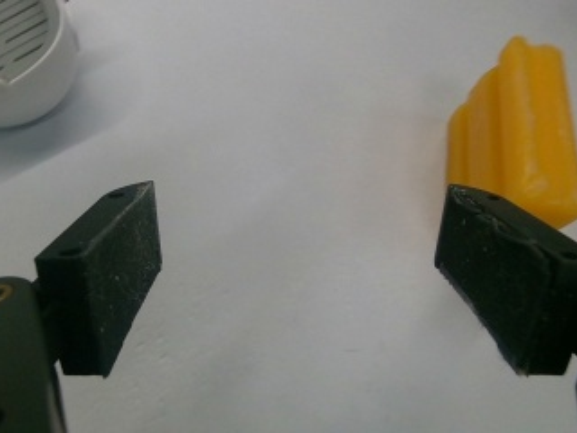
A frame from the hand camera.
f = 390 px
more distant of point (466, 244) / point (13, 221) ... Point (13, 221).
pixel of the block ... (523, 127)
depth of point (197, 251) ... 20 centimeters.
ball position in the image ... Not in the image.
